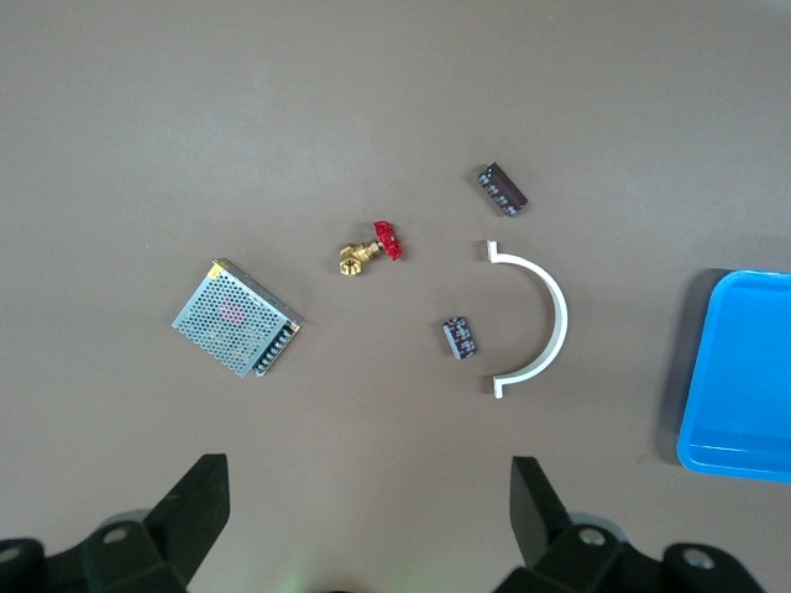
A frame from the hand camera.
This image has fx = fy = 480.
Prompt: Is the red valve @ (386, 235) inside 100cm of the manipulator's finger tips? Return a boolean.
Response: true

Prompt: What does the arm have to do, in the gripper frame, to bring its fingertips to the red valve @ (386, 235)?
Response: left by 0.6cm / up by 10.4cm / forward by 39.9cm

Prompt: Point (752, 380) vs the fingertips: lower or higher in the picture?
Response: higher

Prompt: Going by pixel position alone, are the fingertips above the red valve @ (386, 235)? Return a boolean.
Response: false

